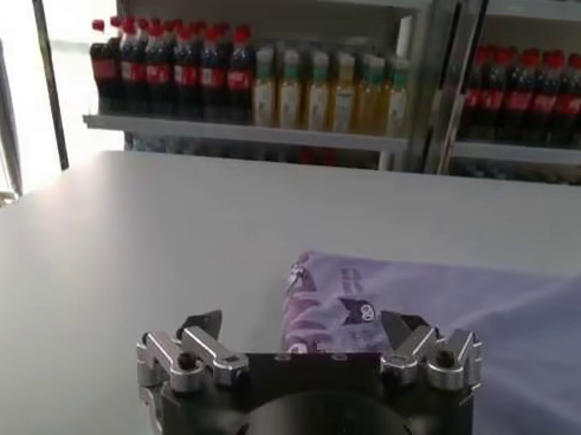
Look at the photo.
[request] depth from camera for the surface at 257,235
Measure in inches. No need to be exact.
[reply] 15 inches
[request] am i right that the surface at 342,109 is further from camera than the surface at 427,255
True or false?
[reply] true
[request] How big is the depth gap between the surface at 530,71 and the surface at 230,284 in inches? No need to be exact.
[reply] 29 inches
